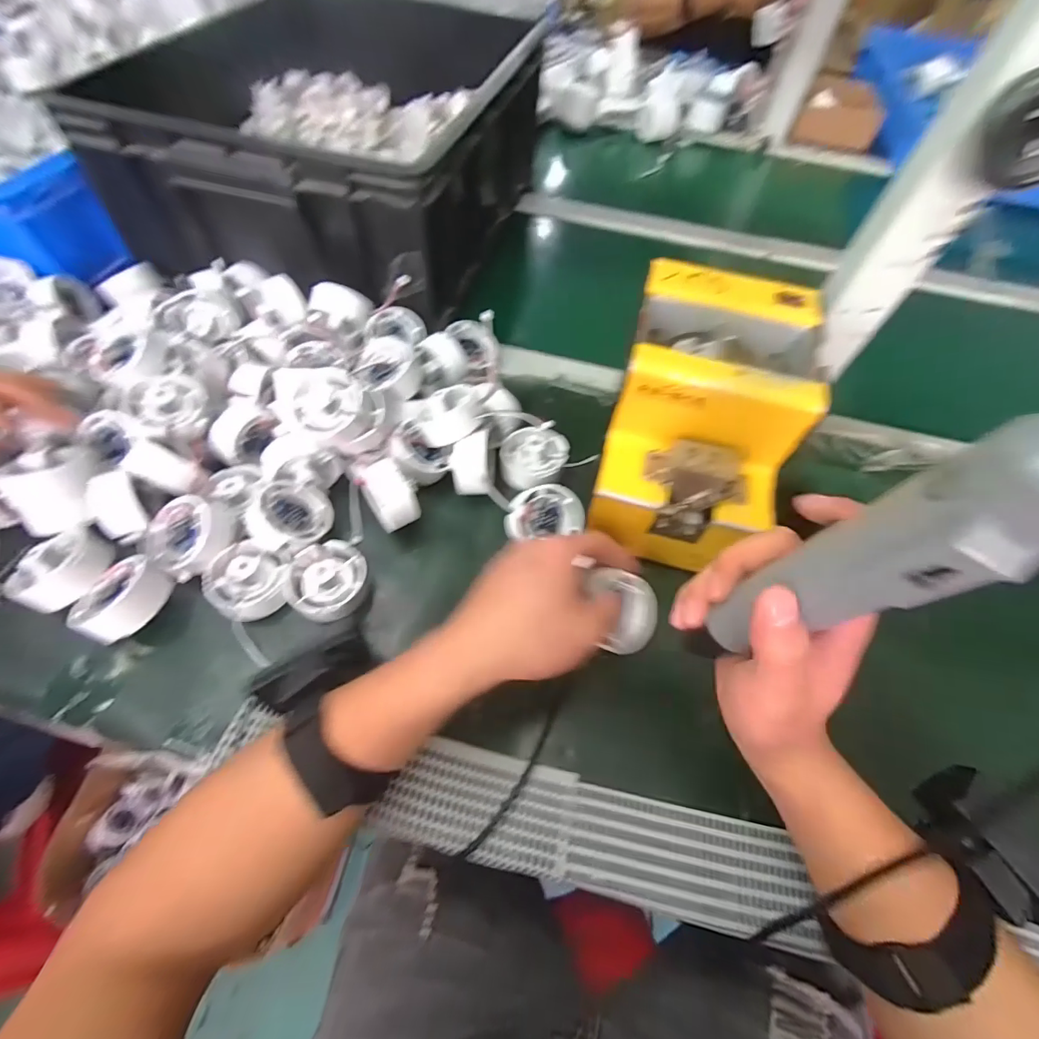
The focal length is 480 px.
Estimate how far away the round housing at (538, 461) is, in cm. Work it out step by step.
Opposite edges: (499, 457), (569, 457)
Real span ≈ 6.2 cm
Apparent span = 569 - 499 = 70 px
Distance from the camera = focal length × real span / apparent span = 480 × 6.2 / 70 = 42.5 cm
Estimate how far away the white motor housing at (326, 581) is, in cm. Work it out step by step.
Opposite edges: (284, 581), (369, 581)
Real span ≈ 6.3 cm
Apparent span = 369 - 284 = 85 px
Distance from the camera = focal length × real span / apparent span = 480 × 6.3 / 85 = 35.6 cm
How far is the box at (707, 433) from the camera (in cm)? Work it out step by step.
Opposite edges: (756, 276), (681, 570)
Real span ≈ 22.8 cm
Apparent span = √((756 - 681)² + (570 - 276)²) = 303 px
Distance from the camera = focal length × real span / apparent span = 480 × 22.8 / 303 = 36.1 cm
